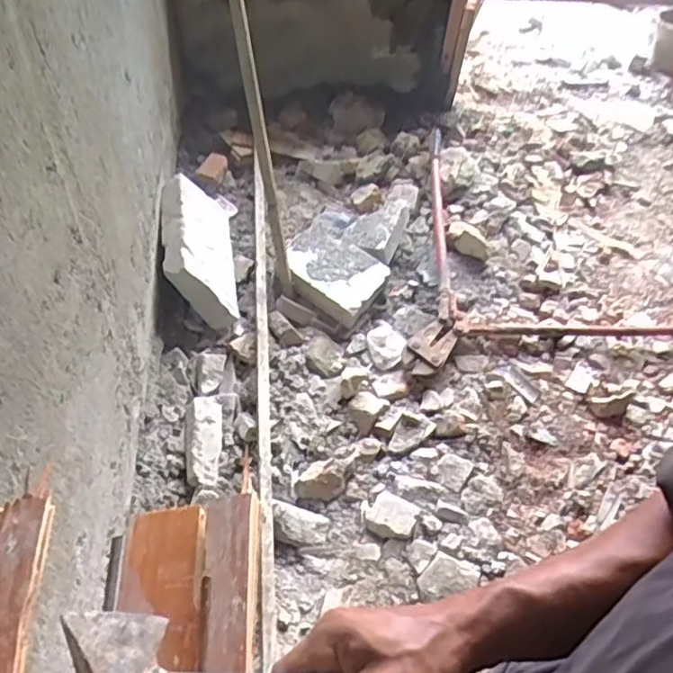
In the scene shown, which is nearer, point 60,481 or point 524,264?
point 60,481

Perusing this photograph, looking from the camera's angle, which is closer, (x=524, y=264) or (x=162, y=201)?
(x=162, y=201)

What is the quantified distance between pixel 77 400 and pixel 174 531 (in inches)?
21.02

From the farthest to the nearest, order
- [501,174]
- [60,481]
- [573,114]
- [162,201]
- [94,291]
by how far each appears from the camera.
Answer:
[573,114], [501,174], [162,201], [94,291], [60,481]

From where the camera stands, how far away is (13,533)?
43.3 centimetres

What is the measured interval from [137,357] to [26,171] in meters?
0.601

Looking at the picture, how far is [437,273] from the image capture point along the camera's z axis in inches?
67.46

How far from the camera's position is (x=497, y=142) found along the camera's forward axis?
2.157 meters

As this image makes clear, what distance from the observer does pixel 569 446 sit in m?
1.471

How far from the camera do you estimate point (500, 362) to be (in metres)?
1.580

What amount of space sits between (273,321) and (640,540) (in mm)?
1288

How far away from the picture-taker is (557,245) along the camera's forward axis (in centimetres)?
186.5

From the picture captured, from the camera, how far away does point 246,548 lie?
0.454 meters

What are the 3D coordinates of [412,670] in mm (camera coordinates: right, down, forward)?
(39, 174, 326)

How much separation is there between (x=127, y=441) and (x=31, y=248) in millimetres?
534

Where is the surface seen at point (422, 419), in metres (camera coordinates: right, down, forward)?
(0.203, 0.197, 1.482)

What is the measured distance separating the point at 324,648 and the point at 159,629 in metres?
0.091

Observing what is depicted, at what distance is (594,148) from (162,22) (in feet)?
4.868

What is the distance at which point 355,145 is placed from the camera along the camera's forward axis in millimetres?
2022

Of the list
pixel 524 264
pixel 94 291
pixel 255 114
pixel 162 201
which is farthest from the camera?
pixel 524 264

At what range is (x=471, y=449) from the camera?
144.5cm

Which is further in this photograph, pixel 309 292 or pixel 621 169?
pixel 621 169

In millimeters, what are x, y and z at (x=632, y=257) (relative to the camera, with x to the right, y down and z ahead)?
(888, -236, 1885)
